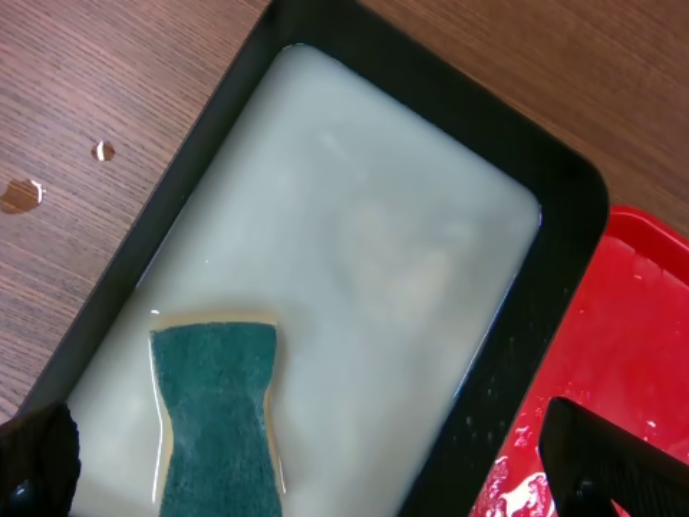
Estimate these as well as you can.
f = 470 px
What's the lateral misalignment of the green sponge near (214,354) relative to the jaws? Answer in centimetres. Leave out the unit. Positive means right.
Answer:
-3.9
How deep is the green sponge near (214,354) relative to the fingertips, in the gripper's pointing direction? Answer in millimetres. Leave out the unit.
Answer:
88
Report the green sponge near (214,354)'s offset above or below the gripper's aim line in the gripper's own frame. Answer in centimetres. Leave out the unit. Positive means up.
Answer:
-4.9
